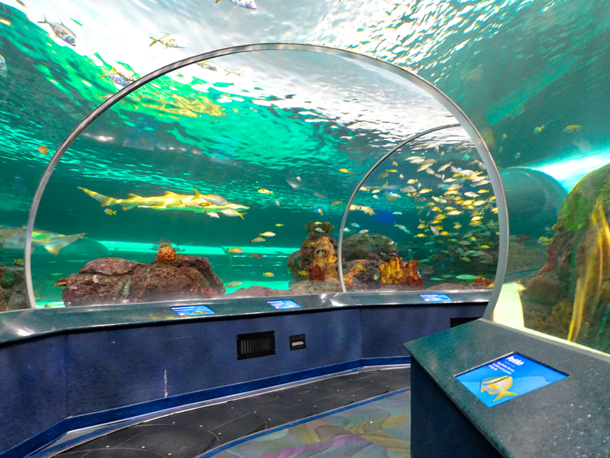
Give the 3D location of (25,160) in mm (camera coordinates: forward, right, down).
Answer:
(12136, -11114, -2721)

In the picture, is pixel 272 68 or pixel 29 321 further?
pixel 272 68

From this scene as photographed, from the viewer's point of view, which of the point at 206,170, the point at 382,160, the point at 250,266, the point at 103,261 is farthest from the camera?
the point at 250,266

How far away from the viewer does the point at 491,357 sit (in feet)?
5.15

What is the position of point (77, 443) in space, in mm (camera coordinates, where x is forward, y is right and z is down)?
(2599, -1922, 1810)

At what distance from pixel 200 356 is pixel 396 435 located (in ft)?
6.95

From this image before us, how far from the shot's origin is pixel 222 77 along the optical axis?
5.95 meters

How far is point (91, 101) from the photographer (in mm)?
7213

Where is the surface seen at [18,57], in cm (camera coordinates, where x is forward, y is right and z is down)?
(535, -502, -300)

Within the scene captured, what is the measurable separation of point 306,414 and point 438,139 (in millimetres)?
8704

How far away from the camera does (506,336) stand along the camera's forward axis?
5.97 ft

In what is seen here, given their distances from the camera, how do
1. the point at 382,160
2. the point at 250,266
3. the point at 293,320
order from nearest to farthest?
1. the point at 293,320
2. the point at 382,160
3. the point at 250,266

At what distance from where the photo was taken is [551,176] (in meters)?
1.73

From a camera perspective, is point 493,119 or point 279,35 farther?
point 279,35

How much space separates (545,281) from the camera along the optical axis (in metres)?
1.72

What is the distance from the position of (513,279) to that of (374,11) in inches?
104

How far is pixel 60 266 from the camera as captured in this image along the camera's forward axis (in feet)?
91.8

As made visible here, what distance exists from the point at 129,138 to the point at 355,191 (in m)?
9.33

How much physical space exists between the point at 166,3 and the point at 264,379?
4.36 metres

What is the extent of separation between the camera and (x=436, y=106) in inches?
233

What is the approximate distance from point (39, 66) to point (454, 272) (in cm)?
1566

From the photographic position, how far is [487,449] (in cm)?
106

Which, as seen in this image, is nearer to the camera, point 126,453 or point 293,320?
point 126,453
